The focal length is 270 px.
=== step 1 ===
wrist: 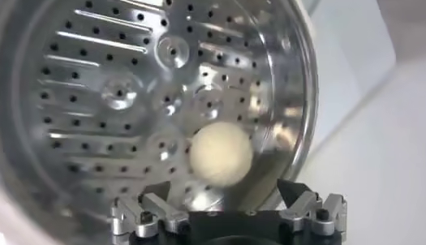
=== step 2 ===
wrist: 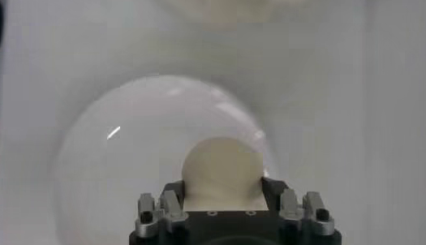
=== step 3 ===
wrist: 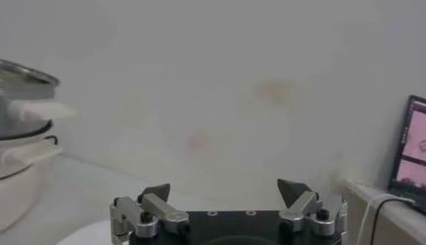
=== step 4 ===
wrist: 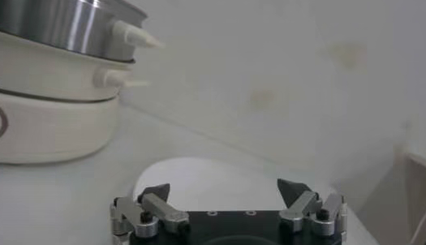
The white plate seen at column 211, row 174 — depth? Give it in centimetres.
45.5 cm.

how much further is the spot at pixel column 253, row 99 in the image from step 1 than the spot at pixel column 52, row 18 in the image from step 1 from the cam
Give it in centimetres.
9.5 cm.

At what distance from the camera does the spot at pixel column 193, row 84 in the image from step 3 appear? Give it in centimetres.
67.4 cm.

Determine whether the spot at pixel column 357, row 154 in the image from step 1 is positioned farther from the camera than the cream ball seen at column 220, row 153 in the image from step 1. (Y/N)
Y.

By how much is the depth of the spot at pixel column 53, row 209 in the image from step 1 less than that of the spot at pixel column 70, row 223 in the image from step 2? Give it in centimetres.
10.9 cm.

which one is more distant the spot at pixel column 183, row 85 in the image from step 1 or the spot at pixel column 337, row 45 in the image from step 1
The spot at pixel column 337, row 45 in the image from step 1.

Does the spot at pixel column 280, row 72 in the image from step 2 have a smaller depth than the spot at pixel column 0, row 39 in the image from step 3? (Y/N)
Y.

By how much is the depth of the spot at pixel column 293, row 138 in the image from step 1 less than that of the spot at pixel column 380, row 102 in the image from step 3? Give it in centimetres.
37.3 cm.

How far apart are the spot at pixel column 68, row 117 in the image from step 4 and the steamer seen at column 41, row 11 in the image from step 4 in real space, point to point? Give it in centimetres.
12.2 cm.

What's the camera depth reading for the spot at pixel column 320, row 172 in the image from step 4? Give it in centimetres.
70.2 cm.

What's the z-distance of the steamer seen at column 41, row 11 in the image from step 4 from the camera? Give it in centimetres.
26.2 cm.

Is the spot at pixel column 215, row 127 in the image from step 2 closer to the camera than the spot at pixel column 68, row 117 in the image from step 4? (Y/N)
N.

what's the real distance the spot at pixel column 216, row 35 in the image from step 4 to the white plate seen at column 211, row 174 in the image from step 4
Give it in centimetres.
36.3 cm.

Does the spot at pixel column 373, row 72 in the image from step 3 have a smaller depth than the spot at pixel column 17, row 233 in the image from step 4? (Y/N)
N.

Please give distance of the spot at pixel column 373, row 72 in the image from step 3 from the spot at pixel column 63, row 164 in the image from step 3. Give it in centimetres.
80.6 cm.

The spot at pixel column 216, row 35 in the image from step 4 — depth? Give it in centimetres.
65.9 cm.

